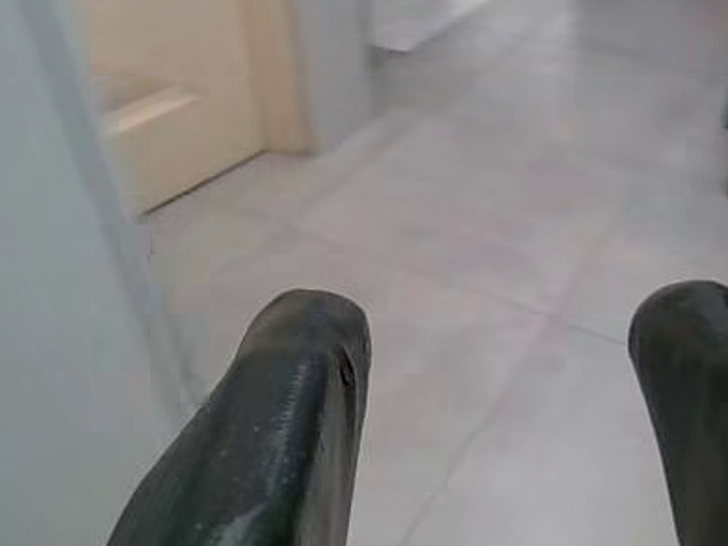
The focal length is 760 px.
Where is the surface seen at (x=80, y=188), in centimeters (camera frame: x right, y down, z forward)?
(-18.8, -5.7, 53.4)

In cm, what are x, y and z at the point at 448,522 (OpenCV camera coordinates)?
(10.0, 29.5, 88.5)

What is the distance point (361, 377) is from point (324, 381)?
0.024m

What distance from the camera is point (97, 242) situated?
557mm

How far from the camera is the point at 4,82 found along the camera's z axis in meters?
0.469

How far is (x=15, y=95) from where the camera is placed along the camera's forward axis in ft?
1.564

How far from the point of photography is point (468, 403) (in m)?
1.016

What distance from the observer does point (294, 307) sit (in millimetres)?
92

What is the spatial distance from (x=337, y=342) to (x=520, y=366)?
1009mm

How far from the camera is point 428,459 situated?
0.954m

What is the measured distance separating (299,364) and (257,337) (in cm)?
1.0

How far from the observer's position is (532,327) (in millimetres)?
1119

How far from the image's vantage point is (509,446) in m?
0.956

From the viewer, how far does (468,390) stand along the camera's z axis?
3.392 ft

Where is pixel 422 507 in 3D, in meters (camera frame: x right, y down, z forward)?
(0.071, 0.282, 0.904)
